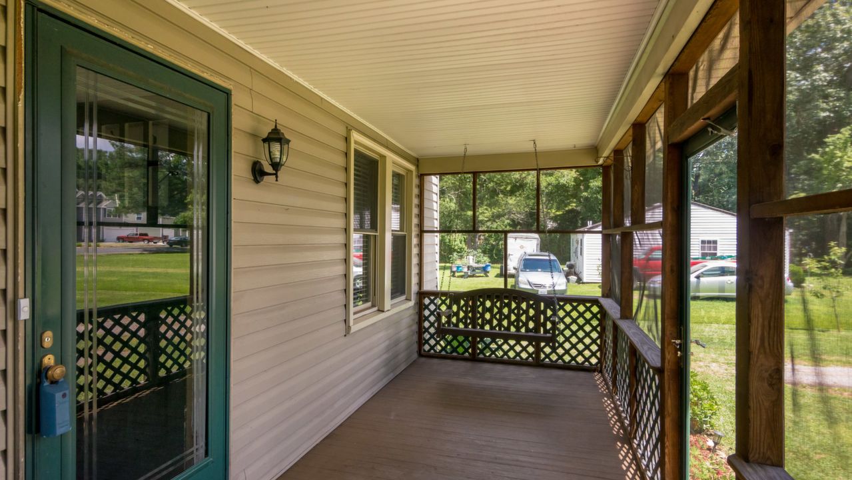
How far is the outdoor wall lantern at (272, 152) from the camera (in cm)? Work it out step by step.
Endpoints: (277, 122), (254, 182)
Real size ≈ 37.7 cm
Size in pixels = √((277 − 254)² + (182 − 122)²) = 64 px
Focal length ≈ 410 px
Depth = focal length × real size ÷ size in pixels = 410 × 37.7 ÷ 64 = 241.5 cm
